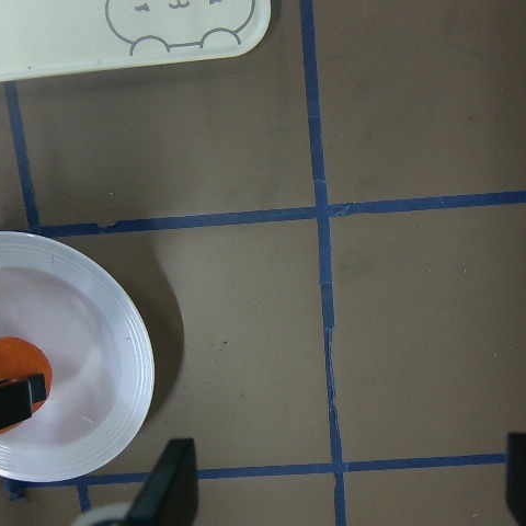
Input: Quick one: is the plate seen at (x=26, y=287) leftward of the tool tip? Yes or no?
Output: Yes
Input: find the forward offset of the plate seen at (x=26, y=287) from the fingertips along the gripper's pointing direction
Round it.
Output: 28 cm forward.
